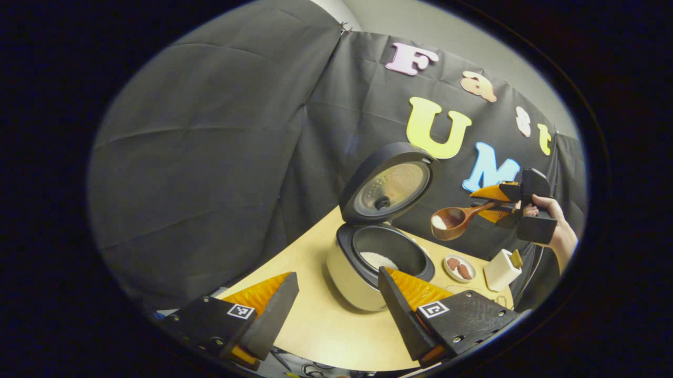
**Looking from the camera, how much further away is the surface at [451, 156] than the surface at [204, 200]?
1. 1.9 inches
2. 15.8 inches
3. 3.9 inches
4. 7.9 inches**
4

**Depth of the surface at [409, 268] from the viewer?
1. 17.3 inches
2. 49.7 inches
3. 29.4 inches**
1

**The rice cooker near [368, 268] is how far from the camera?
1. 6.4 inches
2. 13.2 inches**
2

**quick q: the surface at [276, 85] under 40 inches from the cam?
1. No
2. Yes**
2

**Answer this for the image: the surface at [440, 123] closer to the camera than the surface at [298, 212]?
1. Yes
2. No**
1

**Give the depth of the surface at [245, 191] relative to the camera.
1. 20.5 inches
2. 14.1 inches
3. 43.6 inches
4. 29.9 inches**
4

